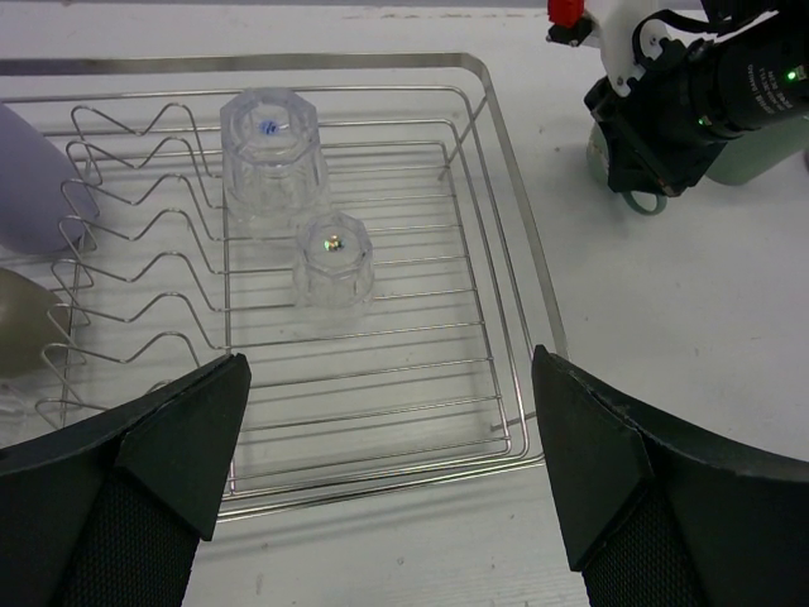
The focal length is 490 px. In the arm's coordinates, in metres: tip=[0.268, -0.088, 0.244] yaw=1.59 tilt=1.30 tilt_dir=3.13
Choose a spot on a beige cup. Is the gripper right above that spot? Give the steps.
Beige cup: pixel (25, 335)
Where the gripper would land: (362, 477)
Error right in the picture ≈ -0.214 m
Error up in the picture ≈ 0.073 m
Picture right, in the arm's axes = (cos(yaw), sin(yaw)) = (cos(1.59), sin(1.59)) = (-0.019, 1.000)
Picture up, in the arm's axes = (-sin(yaw), cos(yaw)) = (-1.000, -0.019)
Move = error right * picture right + error up * picture up = -0.214 * (-0.019, 1.000) + 0.073 * (-1.000, -0.019) = (-0.069, -0.215) m
Target = tip + move = (0.268, -0.088) + (-0.069, -0.215) = (0.199, -0.303) m
Distance to move = sqrt((-0.069)^2 + (-0.215)^2) = 0.226 m
Lined up (within 0.02 m)? 0.226 >= 0.02, so no
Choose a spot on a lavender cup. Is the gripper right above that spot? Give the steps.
Lavender cup: pixel (32, 177)
Where the gripper would land: (362, 477)
Error right in the picture ≈ -0.222 m
Error up in the picture ≈ 0.168 m
Picture right, in the arm's axes = (cos(yaw), sin(yaw)) = (cos(1.59), sin(1.59)) = (-0.019, 1.000)
Picture up, in the arm's axes = (-sin(yaw), cos(yaw)) = (-1.000, -0.019)
Move = error right * picture right + error up * picture up = -0.222 * (-0.019, 1.000) + 0.168 * (-1.000, -0.019) = (-0.164, -0.225) m
Target = tip + move = (0.268, -0.088) + (-0.164, -0.225) = (0.104, -0.313) m
Distance to move = sqrt((-0.164)^2 + (-0.225)^2) = 0.278 m
Lined up (within 0.02 m)? 0.278 >= 0.02, so no
